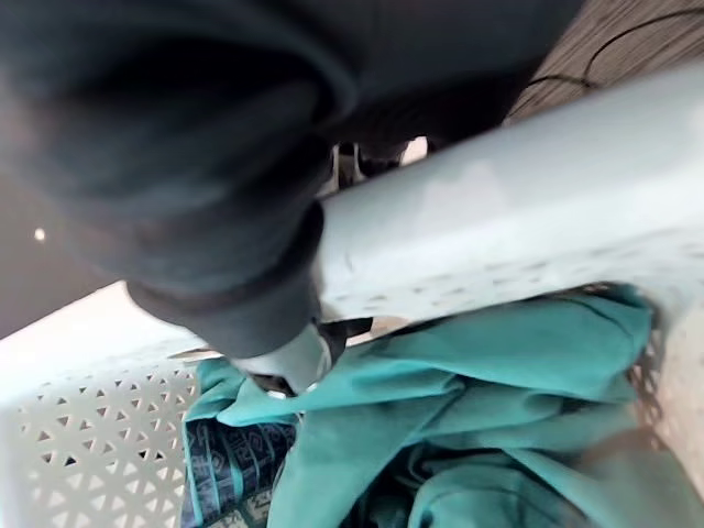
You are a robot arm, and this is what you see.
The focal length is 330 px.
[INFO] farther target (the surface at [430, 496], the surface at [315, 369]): the surface at [430, 496]
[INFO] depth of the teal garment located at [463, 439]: 0.141 m
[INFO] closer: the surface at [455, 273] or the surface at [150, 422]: the surface at [455, 273]
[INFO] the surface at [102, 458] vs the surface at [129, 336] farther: the surface at [102, 458]
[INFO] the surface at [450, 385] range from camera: 0.148 m
